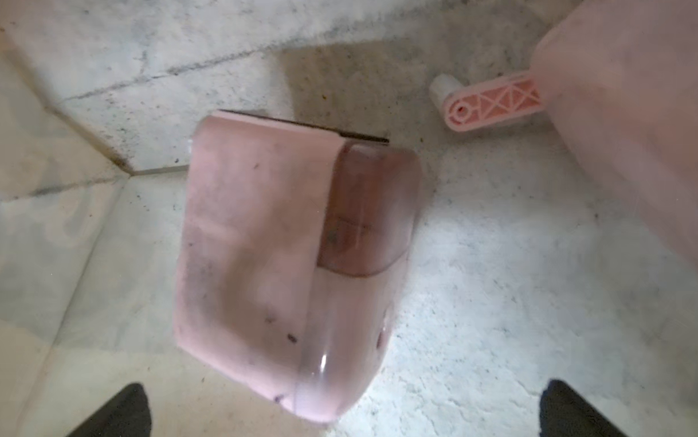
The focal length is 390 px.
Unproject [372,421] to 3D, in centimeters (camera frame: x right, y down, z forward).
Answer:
(0.9, 8.0, 17.0)

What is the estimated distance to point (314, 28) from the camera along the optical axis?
0.429 feet

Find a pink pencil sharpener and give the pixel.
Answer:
[289, 268]

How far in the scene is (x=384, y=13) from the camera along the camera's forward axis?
0.408 ft

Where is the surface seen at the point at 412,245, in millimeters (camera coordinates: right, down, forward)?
(26, 10, 161)

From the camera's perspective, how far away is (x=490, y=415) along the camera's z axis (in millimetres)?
155

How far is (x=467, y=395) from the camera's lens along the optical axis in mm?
157

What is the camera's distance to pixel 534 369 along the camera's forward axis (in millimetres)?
149

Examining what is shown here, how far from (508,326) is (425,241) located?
0.137ft

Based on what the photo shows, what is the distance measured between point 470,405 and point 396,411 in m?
0.030

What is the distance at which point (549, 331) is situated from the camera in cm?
14.6

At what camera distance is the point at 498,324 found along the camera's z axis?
0.500ft

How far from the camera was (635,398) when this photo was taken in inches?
5.46
